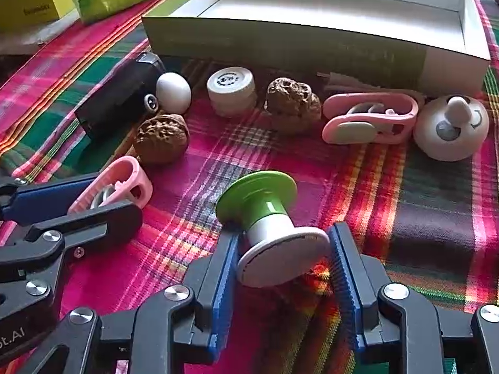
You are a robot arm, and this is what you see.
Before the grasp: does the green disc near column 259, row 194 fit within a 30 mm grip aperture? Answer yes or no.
yes
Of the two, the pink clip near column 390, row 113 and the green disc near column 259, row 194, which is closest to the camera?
green disc
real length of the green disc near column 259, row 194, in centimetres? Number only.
3.2
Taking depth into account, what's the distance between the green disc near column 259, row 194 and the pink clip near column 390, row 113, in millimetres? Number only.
79
